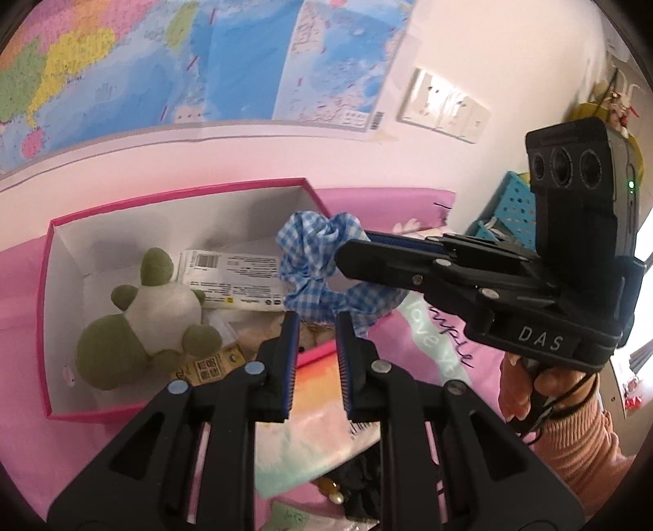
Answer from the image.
the surface at (433, 151) depth value (cm) ... 39
farther-by the surface at (390, 85) vs the surface at (352, 460) (cm) ... 10
nearer of the surface at (398, 177) and the surface at (405, 140) ... surface at (405, 140)
the surface at (107, 313) distance from viewpoint (cm) ... 19
the surface at (403, 131) depth value (cm) ... 33
distance from the surface at (405, 140) to the surface at (107, 313) (cm) ... 46
